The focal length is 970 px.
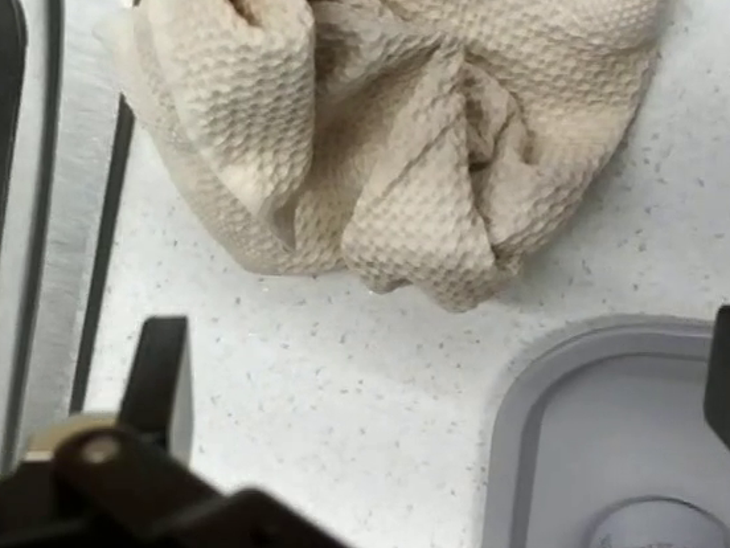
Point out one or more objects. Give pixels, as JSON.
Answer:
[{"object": "silver-white can", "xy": [657, 528]}]

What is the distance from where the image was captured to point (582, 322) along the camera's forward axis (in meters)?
0.396

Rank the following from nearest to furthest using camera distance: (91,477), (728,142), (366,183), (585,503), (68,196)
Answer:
(91,477) → (366,183) → (728,142) → (68,196) → (585,503)

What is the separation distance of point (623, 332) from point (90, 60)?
0.755 feet

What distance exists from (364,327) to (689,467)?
0.145 meters

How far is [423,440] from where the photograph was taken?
42.9cm

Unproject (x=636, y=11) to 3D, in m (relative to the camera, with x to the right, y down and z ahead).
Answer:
(0.087, -0.085, 0.319)

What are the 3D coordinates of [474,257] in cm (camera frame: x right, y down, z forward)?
(3.4, -0.5, 31.5)

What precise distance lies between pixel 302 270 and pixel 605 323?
0.122 m

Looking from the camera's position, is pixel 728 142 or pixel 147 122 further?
pixel 728 142

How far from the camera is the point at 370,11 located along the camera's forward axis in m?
0.311

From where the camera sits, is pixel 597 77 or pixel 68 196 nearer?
pixel 597 77

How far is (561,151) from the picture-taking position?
0.344m

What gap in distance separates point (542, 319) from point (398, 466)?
0.096 m

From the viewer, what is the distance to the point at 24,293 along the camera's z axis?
0.420m

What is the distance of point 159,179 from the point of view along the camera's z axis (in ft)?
1.278

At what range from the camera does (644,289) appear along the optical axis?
38.7 cm

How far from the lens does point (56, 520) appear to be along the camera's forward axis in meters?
0.107
